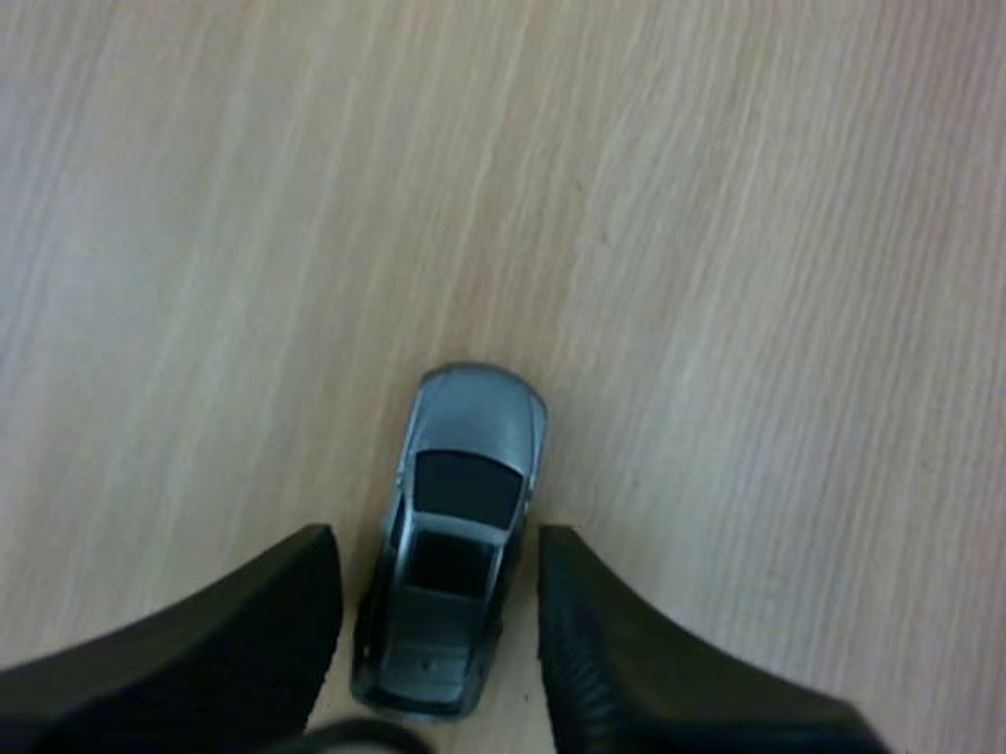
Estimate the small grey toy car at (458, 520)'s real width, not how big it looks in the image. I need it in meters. about 0.024 meters
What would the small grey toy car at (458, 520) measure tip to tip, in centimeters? about 6.4 centimeters
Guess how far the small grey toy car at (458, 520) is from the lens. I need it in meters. about 0.107 meters
